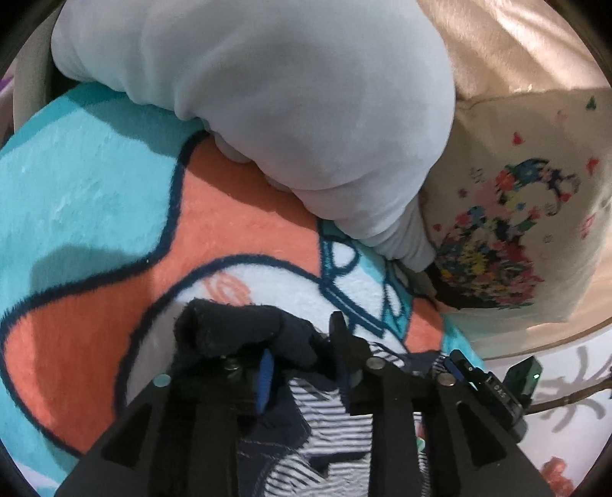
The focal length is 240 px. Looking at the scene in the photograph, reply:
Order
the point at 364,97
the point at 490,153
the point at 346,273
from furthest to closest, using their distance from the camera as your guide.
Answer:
the point at 346,273
the point at 490,153
the point at 364,97

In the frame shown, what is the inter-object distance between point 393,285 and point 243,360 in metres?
0.221

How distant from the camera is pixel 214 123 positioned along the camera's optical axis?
0.382ft

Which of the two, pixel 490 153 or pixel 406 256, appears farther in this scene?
pixel 406 256

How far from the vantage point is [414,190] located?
0.491ft

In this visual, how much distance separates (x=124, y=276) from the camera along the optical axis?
101 mm

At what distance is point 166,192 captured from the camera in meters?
0.130

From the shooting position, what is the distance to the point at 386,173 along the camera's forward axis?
12.4 cm

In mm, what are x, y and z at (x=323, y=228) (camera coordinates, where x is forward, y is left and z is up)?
(214, -18, 26)

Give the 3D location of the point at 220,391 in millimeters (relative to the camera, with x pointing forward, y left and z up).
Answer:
(63, 27, -43)

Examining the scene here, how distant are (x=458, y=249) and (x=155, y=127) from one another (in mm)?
280

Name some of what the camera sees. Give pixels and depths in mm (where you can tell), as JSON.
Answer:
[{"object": "fleece blanket", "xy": [95, 191]}, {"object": "pale grey pillow", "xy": [267, 95], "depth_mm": 88}, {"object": "cream flowered cushion", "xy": [516, 229]}, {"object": "navy cuff", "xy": [230, 328]}]

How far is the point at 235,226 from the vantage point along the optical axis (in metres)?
0.158

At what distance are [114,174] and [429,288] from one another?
345 millimetres

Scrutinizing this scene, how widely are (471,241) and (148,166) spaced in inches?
10.39

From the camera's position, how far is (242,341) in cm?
8.3

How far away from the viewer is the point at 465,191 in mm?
155

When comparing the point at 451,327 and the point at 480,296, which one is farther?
the point at 451,327
